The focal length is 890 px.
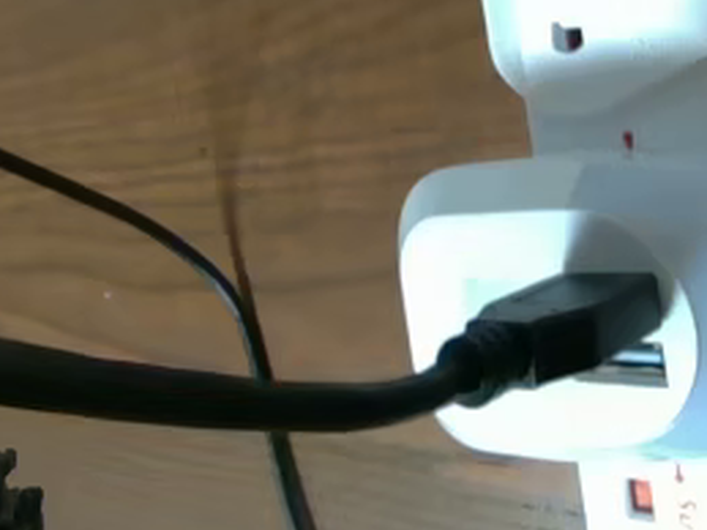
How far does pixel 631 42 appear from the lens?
145mm

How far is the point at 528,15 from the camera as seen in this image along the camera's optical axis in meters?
0.16

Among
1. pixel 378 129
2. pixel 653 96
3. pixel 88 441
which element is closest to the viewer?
pixel 653 96

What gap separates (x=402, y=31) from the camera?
0.705 ft

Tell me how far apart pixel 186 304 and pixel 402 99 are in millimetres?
117

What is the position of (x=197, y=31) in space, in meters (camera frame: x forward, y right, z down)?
(0.266, -0.046, -0.071)

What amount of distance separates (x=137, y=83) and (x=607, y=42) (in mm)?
185

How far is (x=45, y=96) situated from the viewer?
0.33 metres

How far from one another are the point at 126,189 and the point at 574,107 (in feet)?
0.63

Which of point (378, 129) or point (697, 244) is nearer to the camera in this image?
point (697, 244)

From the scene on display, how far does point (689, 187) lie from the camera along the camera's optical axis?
12.2 centimetres

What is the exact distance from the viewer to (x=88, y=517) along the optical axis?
37.4 cm

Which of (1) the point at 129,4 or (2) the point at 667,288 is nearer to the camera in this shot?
(2) the point at 667,288

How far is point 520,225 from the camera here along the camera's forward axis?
0.439 ft

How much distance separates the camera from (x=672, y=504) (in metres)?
0.16

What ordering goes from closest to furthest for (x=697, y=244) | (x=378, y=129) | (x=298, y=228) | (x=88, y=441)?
(x=697, y=244), (x=378, y=129), (x=298, y=228), (x=88, y=441)

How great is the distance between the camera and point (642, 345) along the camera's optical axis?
12.7cm

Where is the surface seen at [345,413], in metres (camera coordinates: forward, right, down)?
(0.087, -0.001, 0.014)

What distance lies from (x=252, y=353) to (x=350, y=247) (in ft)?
0.18

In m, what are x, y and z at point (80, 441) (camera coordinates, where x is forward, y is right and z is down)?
(0.366, -0.106, 0.068)

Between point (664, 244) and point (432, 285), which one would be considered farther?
point (432, 285)

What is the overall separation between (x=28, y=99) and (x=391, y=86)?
178 mm

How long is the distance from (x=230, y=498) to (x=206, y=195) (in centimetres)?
10.2
